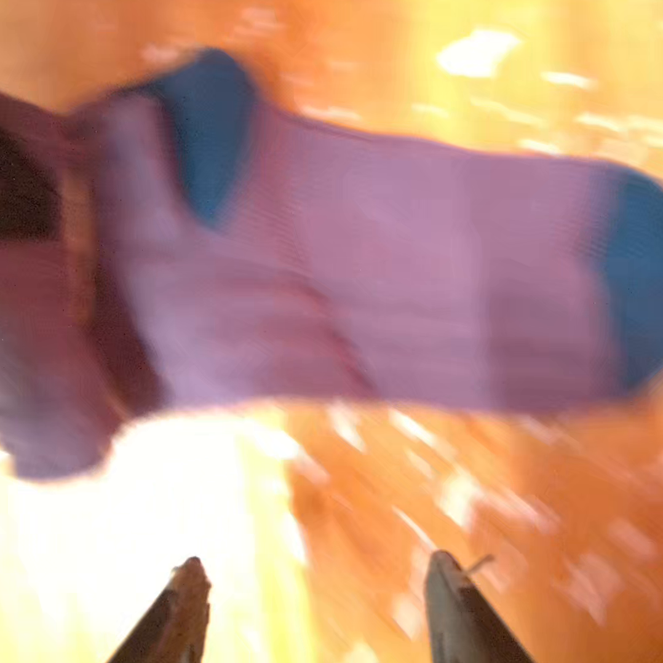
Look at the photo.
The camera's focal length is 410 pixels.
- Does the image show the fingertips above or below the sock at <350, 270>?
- below
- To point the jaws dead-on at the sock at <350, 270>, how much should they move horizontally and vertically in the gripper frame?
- right: 0.5 in, up: 1.8 in
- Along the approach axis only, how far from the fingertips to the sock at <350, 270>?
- 2.7 in
